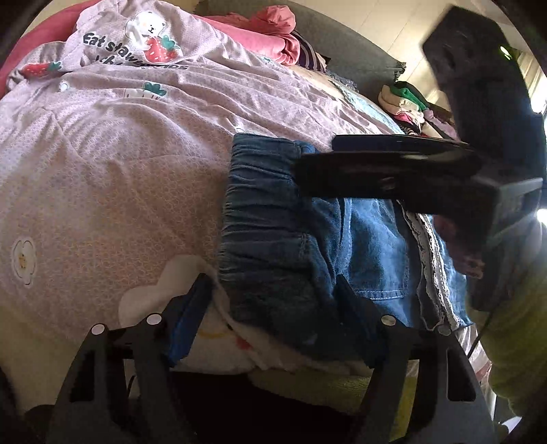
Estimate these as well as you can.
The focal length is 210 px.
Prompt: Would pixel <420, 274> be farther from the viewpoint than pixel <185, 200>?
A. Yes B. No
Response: A

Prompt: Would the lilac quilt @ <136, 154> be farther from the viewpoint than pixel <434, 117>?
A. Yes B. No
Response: B

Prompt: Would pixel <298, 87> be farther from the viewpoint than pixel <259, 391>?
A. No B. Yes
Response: B

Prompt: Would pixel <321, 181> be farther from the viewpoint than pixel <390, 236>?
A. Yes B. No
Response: B

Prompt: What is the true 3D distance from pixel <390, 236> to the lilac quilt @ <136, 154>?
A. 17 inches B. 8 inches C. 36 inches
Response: B

